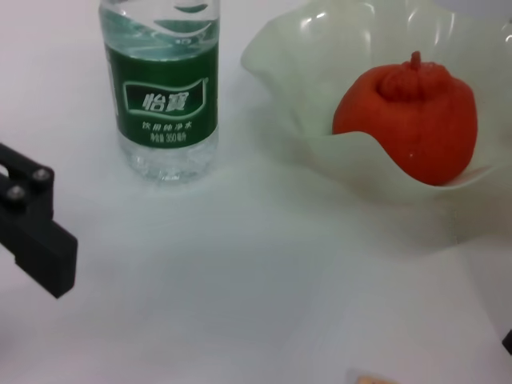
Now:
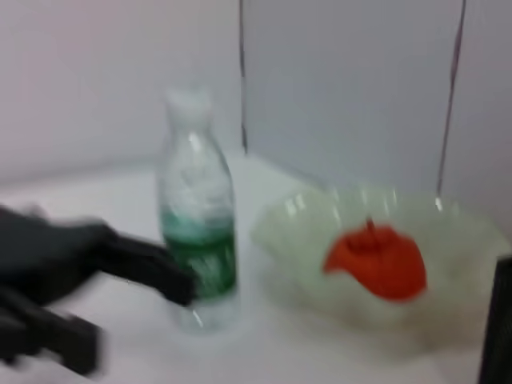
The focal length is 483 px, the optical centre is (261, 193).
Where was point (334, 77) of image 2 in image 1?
out of view
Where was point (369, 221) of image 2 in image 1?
[415, 54]
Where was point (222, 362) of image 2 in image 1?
[185, 226]
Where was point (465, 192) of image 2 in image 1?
out of view
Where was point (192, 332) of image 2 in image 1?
[151, 181]
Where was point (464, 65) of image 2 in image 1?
out of view
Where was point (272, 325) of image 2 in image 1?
[258, 182]
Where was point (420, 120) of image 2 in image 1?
out of view
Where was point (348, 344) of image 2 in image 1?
[354, 219]
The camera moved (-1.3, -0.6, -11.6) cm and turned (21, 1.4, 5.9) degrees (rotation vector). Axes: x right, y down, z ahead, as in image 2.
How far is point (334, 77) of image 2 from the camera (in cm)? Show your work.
Match in image 1: out of view, so can't triangulate
Depth by eye ≈ 62.0 cm
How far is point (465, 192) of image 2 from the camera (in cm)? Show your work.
Match in image 1: out of view, so can't triangulate
Depth by eye ≈ 49.5 cm
